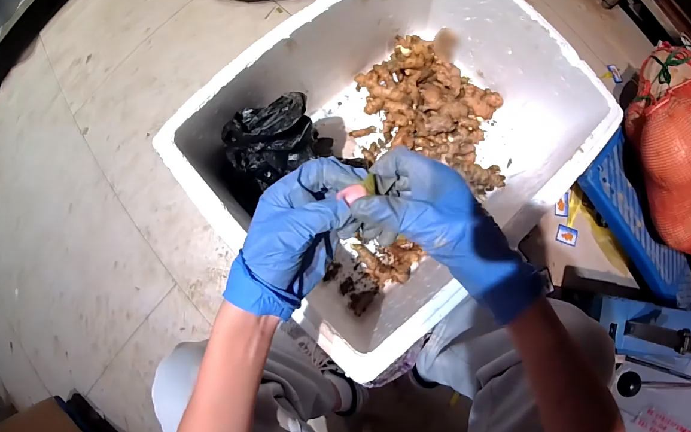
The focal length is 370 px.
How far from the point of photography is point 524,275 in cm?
21.8

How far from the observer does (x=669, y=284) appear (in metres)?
0.552

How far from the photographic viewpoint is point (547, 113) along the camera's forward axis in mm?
620

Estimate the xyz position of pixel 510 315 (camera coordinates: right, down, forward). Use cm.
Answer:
(11.3, 6.7, 22.8)

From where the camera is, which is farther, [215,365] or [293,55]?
[293,55]

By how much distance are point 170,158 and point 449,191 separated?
0.393m

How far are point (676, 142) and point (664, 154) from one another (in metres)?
0.031

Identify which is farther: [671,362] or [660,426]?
[671,362]

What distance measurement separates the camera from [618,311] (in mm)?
444

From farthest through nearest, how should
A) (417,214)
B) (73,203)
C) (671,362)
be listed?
1. (73,203)
2. (671,362)
3. (417,214)

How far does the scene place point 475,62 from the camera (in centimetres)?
69.5

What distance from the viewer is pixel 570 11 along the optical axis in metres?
0.790

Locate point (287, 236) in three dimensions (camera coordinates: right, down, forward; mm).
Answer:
(-36, 12, 229)

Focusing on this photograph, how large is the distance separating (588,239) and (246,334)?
2.601ft

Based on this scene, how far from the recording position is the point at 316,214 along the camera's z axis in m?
0.233

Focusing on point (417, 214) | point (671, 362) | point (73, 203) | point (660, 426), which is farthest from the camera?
point (73, 203)

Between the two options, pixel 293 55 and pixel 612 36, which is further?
pixel 612 36

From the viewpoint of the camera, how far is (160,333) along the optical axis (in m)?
0.725

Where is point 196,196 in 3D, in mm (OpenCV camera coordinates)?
(-195, -29, 455)

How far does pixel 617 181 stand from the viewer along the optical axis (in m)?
0.585

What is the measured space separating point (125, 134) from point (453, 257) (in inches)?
34.37

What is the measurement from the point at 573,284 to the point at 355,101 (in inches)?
24.80

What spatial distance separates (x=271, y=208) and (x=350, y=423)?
2.101ft
